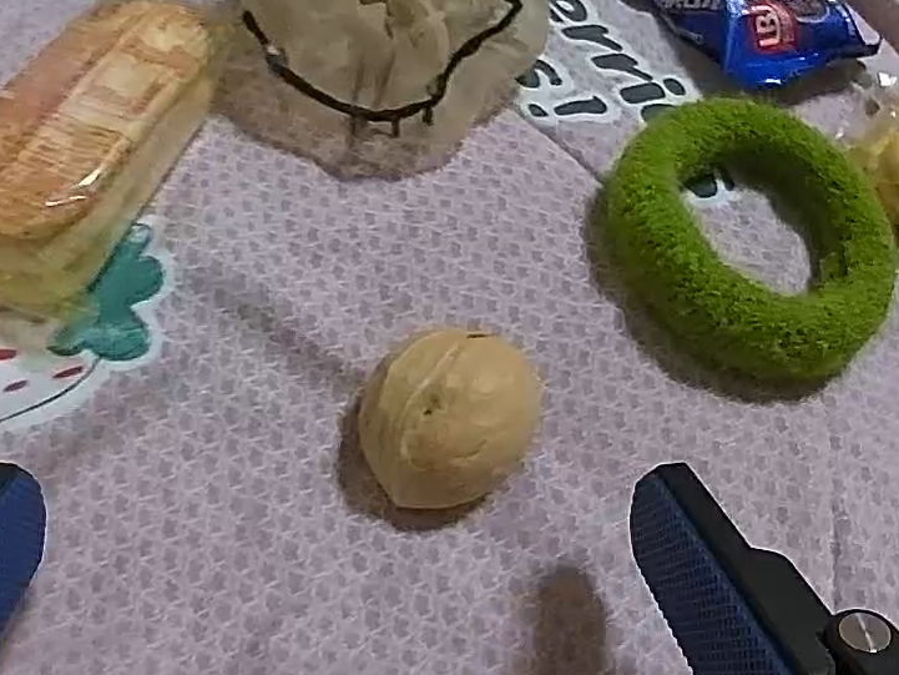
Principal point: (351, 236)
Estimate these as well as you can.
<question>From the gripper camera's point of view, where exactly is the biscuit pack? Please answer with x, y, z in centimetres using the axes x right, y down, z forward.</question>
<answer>(-5.5, -2.1, 14.8)</answer>
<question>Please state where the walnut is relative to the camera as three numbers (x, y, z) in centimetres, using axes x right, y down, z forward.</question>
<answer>(1.8, 3.0, 12.9)</answer>
